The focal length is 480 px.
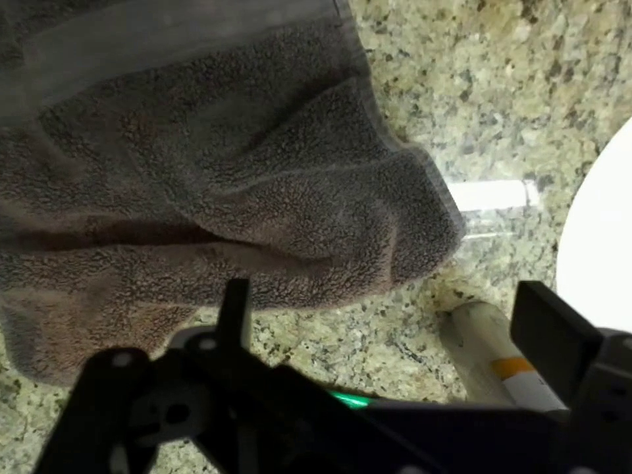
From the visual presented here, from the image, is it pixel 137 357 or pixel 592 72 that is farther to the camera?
pixel 592 72

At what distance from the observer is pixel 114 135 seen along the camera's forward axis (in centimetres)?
30.1

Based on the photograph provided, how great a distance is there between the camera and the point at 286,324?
377mm

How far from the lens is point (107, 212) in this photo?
12.47 inches

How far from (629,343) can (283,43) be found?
25.2cm

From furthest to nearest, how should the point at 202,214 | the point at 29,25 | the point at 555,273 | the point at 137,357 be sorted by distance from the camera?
the point at 555,273 > the point at 202,214 > the point at 29,25 > the point at 137,357

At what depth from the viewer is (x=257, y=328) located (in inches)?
14.91

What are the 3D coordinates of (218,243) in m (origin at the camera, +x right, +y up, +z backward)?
(-0.067, -0.004, -0.328)

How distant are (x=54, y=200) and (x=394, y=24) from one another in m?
0.250

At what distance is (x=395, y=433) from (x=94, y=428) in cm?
5.3

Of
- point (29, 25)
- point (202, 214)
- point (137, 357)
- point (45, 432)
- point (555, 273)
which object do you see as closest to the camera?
point (137, 357)

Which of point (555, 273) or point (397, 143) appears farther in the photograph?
point (555, 273)

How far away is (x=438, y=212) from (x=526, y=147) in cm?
8.1

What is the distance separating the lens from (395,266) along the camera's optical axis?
0.329 meters

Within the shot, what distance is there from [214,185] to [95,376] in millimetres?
226

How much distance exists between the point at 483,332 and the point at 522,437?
256 millimetres

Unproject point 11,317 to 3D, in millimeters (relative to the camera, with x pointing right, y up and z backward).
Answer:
(-225, -60, -348)

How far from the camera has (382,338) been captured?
381 millimetres

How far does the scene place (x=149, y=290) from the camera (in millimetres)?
284

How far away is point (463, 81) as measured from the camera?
0.327m

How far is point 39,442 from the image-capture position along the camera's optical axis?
0.409 meters

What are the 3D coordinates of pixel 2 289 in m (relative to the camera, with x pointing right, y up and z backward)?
(-0.211, -0.036, -0.315)

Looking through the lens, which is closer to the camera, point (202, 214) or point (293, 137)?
point (293, 137)
